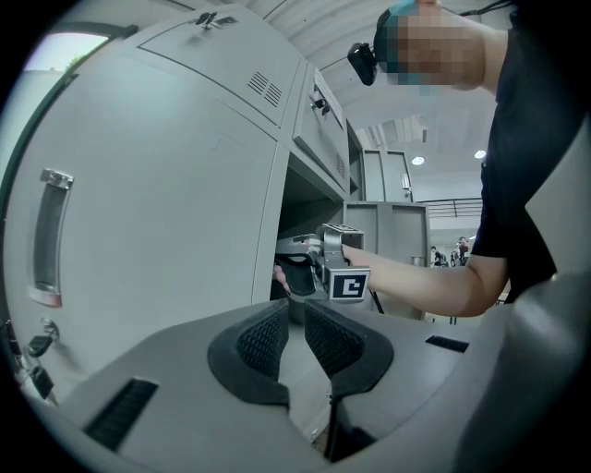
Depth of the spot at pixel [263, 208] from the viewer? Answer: approximately 7.2 inches
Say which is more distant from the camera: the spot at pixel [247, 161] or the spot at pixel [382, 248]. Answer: the spot at pixel [382, 248]
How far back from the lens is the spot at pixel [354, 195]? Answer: approximately 28.2 inches
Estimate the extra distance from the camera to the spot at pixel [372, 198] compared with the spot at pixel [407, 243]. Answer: approximately 12.7 inches
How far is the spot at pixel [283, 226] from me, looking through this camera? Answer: approximately 22.8 inches
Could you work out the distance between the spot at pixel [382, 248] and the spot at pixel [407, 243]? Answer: approximately 3.0 inches
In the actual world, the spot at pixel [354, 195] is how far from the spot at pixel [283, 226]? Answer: approximately 17.2 inches
